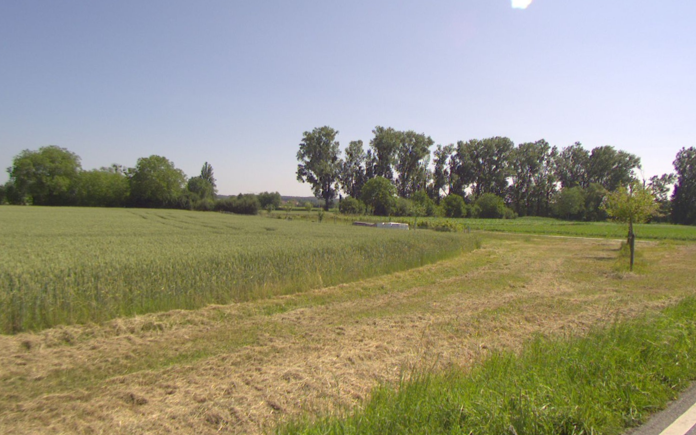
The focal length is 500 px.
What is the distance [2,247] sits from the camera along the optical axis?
13.6m

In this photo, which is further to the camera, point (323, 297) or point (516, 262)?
point (516, 262)

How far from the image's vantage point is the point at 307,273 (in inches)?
503

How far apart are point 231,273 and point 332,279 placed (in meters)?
3.09

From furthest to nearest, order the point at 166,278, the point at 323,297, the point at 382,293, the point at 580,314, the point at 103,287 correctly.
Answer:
the point at 382,293
the point at 323,297
the point at 580,314
the point at 166,278
the point at 103,287

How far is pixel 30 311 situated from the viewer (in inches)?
297

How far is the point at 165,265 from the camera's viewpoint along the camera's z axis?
10.3 metres

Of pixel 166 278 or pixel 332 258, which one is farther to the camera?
pixel 332 258

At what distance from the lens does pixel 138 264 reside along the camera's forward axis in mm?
10135

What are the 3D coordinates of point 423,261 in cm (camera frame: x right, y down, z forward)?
(289, 163, 1912)

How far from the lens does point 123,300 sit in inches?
349

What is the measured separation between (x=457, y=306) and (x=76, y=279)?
25.2 feet

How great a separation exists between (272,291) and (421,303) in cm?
336

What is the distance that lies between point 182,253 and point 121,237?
27.1 feet

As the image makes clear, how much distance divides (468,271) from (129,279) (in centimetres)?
1159

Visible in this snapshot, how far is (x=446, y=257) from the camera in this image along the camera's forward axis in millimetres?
21058

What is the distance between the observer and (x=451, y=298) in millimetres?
11823

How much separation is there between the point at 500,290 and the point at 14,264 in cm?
1131

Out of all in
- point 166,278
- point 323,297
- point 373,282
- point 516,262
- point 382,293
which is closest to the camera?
point 166,278

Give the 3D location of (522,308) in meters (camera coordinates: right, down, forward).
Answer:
(3.71, 1.87, 10.79)

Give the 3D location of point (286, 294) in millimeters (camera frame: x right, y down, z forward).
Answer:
(-1433, 1711, 11376)

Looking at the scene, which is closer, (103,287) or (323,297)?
(103,287)

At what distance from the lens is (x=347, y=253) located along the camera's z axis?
1530 centimetres
